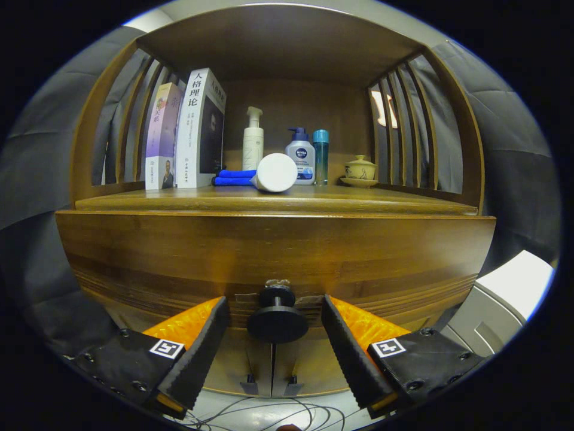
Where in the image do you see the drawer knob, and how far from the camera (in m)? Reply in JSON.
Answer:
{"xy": [277, 314], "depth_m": 0.108}

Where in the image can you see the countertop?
(273, 200)

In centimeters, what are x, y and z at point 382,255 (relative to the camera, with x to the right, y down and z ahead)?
(7.7, 3.6, 14.2)

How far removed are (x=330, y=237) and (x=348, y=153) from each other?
0.445 metres

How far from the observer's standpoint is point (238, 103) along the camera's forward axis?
1.491 feet

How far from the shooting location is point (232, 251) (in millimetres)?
133

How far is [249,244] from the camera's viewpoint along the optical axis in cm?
13.3

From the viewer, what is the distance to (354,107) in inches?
18.54

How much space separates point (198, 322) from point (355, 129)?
587mm

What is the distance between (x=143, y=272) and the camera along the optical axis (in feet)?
0.436

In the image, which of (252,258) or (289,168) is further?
(289,168)

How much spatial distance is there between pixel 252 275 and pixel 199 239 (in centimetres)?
4.9

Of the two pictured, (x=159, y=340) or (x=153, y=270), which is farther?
(x=153, y=270)

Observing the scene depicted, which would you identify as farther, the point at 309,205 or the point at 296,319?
the point at 309,205

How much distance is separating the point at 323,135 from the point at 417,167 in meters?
0.211

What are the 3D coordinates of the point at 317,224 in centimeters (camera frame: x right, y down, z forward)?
(2.1, 0.7, 13.3)

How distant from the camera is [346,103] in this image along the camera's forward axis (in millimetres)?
468

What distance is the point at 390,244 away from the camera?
0.462 feet

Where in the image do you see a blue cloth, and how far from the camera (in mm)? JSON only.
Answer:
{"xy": [234, 175], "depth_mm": 333}

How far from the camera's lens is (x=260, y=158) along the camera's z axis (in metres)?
0.400
